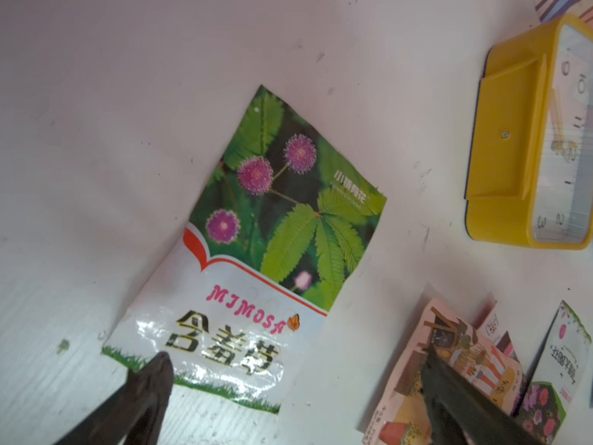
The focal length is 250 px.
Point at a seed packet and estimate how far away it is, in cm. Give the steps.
Location: (232, 305)
Opposite edges: (188, 222), (330, 308)
Size in the image = sqrt((330 - 188)^2 + (308 - 222)^2) = 166 px
True size ≈ 10.0 cm
Depth = focal length * true size / size in the image = 250 * 10.0 / 166 = 15.1 cm
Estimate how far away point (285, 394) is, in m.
0.159
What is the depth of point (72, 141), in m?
0.108
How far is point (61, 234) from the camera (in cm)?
10.9
